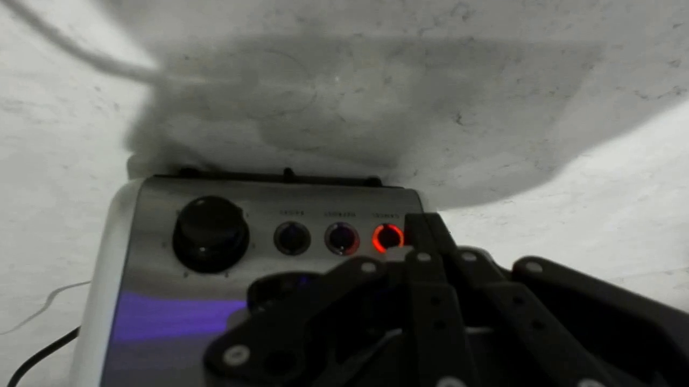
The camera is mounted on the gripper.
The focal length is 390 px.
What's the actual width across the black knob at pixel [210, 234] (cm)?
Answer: 3.0 cm.
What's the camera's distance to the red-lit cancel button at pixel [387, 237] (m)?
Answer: 0.191 m.
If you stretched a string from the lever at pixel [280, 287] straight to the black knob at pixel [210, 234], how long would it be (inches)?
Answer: 1.4 in.
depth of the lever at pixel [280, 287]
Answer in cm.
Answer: 15.6 cm.
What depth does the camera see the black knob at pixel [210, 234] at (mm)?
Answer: 155 mm.
